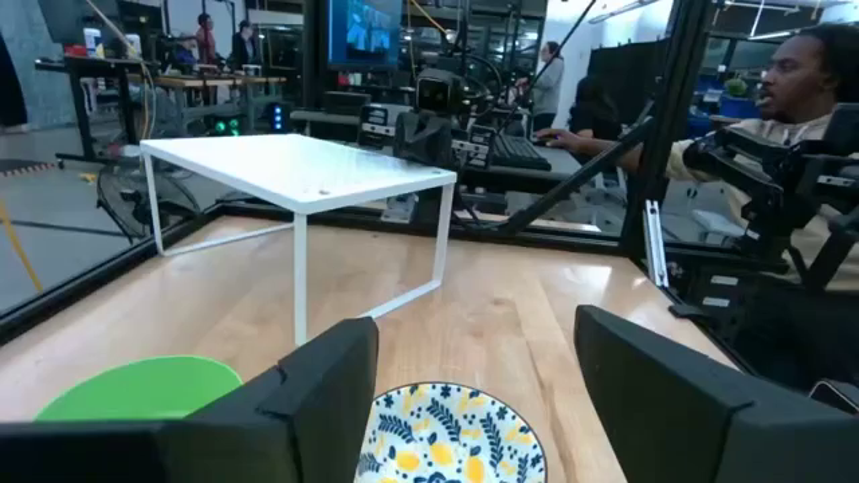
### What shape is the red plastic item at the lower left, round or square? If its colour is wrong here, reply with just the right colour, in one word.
Green

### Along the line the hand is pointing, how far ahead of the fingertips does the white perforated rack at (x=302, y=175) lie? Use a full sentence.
Projected onto the approach axis, the distance from the fingertips to the white perforated rack at (x=302, y=175) comes to 34.5 cm.

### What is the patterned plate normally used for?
Serving or eating food

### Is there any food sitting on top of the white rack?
No, there isn't.

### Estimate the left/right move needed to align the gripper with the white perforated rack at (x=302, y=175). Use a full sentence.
Taken left-right from the claw, the white perforated rack at (x=302, y=175) is located 14.5 cm left.

